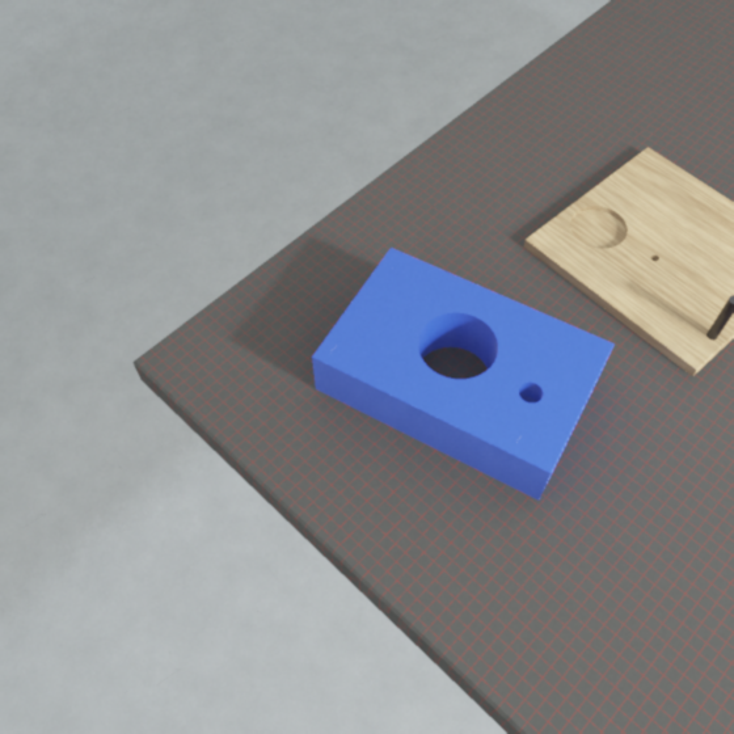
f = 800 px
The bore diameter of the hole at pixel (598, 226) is 4.6 cm.
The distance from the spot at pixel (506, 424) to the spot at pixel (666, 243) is 23.6 cm.
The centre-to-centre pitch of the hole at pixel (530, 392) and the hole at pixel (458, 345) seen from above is 5.9 cm.
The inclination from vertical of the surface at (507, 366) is 90°.
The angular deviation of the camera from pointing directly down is 32°.
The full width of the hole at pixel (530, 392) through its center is 1.6 cm.
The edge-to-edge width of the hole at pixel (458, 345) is 5.5 cm.
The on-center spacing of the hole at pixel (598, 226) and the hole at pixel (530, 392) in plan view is 19.2 cm.
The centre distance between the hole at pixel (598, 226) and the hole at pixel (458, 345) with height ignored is 18.6 cm.
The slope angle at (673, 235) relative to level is 0°.
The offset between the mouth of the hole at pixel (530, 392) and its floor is 1.9 cm.
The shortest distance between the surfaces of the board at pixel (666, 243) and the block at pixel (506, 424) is 5.1 cm.
